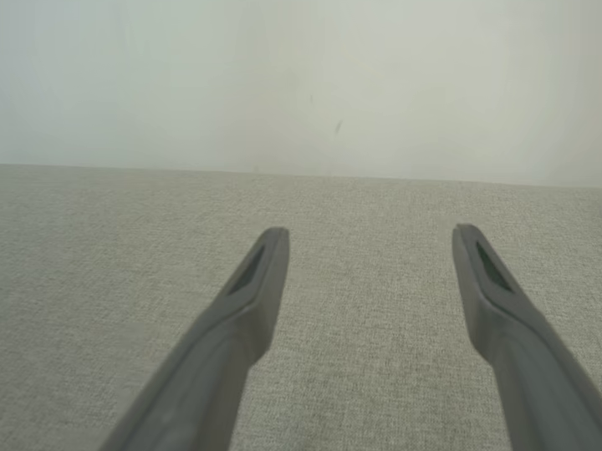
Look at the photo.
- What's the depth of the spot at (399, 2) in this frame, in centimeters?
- Around 42.9 cm.
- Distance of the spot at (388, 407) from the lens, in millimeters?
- Around 165 mm.
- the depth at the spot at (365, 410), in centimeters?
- Around 16.5 cm.
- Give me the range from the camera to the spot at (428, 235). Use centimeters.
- Around 26.6 cm.
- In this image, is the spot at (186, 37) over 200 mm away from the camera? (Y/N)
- Y.
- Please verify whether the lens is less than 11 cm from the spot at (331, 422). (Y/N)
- N.
